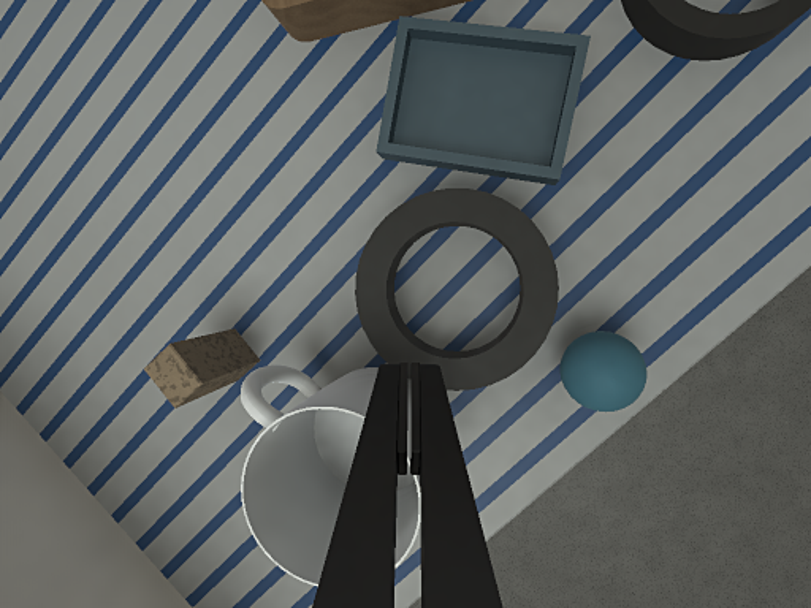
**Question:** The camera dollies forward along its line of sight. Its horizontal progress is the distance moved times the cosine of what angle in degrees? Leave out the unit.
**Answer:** 79

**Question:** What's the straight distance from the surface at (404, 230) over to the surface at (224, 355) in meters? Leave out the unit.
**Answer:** 0.130

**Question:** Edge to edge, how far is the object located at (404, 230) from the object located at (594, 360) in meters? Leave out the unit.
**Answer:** 0.013

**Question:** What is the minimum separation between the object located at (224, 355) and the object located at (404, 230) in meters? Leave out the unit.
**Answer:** 0.080

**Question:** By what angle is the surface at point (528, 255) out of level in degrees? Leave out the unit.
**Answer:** 0

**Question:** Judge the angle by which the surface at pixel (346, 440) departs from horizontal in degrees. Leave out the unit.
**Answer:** 0

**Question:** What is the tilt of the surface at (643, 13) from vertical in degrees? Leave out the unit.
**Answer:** 0

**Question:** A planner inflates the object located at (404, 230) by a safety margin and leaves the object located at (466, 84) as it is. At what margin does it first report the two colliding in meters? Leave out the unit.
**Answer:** 0.013

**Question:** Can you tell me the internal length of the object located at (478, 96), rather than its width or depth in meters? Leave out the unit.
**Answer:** 0.091

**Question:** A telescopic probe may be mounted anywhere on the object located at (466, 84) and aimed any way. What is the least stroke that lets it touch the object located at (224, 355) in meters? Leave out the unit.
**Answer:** 0.146

